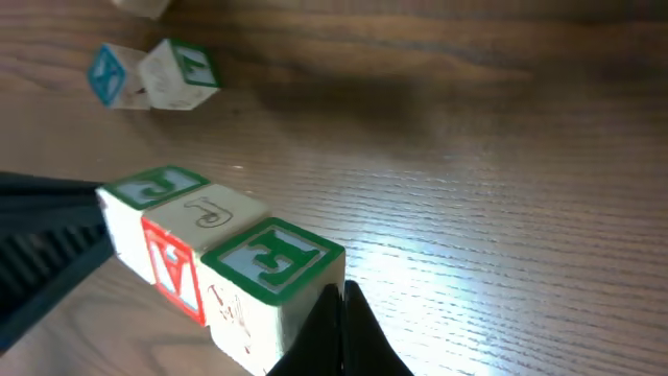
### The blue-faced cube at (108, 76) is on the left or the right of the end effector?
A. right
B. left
B. left

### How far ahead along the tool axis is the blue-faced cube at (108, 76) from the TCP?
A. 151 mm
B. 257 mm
A. 151 mm

